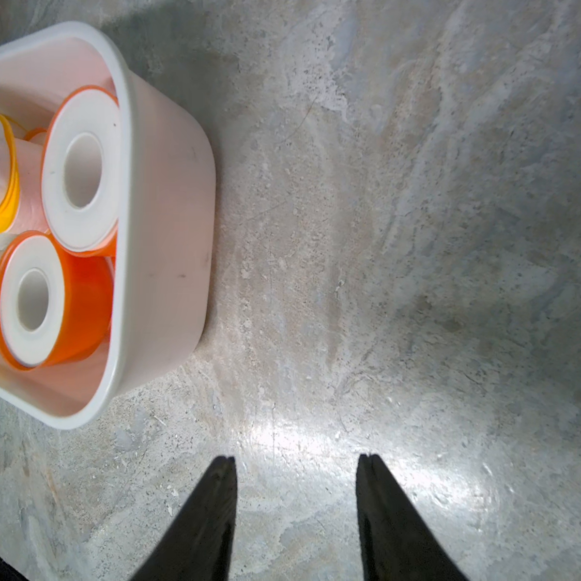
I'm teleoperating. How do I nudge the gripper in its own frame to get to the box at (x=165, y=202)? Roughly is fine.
5 centimetres left, 6 centimetres up and 7 centimetres forward
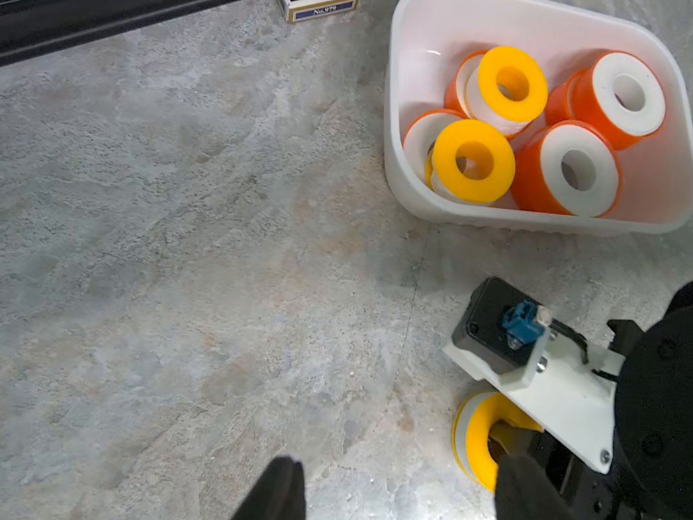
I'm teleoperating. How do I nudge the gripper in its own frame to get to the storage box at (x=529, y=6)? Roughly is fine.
10 centimetres right, 7 centimetres up and 31 centimetres forward
